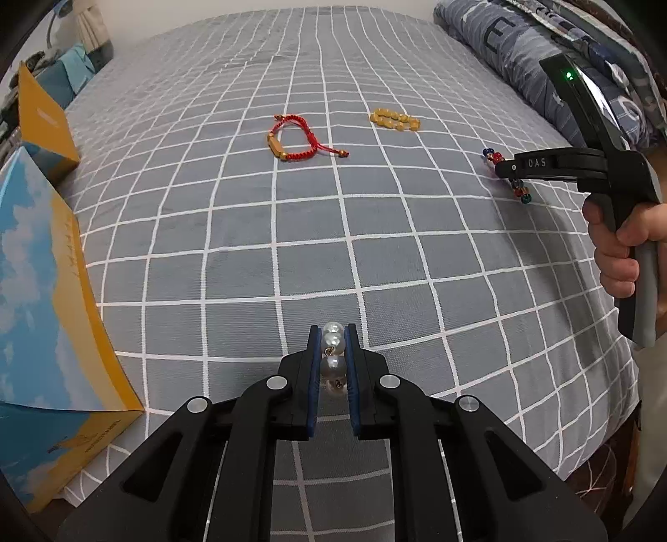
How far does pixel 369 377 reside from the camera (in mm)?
79

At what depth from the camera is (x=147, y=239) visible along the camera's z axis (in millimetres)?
164

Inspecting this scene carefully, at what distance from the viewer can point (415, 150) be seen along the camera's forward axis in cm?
23.0

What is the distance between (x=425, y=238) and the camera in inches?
7.04

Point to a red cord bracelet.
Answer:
(294,142)

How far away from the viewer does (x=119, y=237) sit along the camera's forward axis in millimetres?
163

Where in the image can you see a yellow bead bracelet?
[394,120]

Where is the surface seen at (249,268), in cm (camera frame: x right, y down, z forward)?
(-5.3, -0.4, 16.1)

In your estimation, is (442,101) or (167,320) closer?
(167,320)

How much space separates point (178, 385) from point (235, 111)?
30.3cm

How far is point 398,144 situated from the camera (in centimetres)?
23.2

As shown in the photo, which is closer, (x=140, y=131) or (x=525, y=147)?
(x=140, y=131)

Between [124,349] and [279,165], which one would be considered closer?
[124,349]

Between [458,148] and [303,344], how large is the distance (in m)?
0.26

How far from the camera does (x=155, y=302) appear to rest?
0.15 meters

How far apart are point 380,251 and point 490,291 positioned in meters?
0.09

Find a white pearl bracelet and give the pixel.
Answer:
(334, 355)

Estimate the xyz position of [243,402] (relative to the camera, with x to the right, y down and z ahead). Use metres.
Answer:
(-0.025, 0.036, 0.063)

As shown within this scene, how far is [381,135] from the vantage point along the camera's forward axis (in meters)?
0.24

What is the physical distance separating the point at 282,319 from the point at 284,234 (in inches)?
2.33
